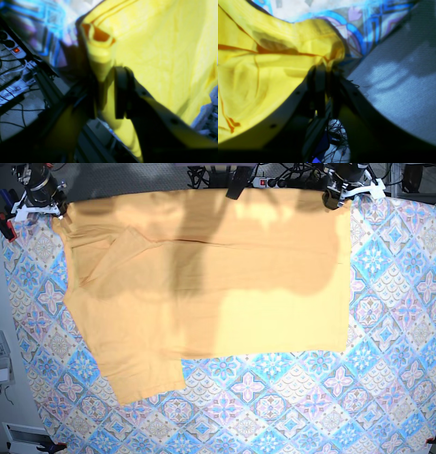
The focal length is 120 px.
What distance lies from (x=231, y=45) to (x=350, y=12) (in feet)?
0.465

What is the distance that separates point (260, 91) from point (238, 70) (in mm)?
36

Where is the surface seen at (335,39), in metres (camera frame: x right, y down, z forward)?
(0.007, -0.036, 0.106)

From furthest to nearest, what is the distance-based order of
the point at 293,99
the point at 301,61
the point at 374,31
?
the point at 301,61 → the point at 374,31 → the point at 293,99

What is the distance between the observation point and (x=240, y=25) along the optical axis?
0.138m

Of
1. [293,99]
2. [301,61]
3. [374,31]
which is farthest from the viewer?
[301,61]

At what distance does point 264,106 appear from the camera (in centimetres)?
15.3

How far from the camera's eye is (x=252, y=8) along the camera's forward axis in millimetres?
127

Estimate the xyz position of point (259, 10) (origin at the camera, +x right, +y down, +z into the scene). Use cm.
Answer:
(-6.9, -7.3, 12.6)

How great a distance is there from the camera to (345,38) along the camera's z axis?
10.7 centimetres

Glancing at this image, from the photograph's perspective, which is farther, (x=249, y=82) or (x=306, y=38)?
(x=249, y=82)

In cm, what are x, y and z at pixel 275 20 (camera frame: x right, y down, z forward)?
(-5.1, -6.0, 12.2)

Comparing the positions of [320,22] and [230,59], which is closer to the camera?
[320,22]

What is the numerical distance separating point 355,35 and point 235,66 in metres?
0.142

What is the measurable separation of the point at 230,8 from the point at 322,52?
0.384 ft

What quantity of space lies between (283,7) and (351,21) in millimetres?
69

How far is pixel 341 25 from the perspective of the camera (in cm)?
10.6

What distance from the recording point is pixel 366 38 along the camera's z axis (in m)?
0.103

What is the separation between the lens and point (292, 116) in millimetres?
63

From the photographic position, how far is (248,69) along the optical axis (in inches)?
5.66

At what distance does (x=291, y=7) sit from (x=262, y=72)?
76 mm

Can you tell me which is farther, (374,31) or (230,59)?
(230,59)

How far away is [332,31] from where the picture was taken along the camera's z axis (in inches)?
4.20
